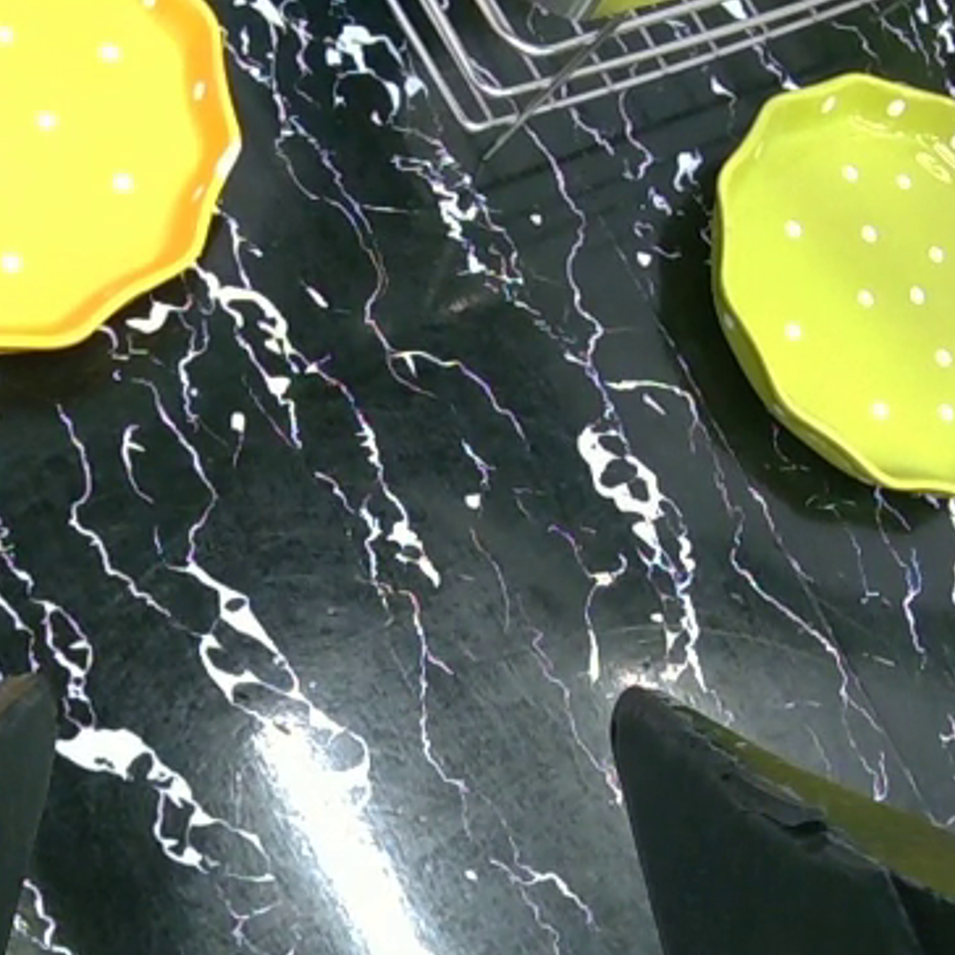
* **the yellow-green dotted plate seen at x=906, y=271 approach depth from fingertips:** 31.1 cm.
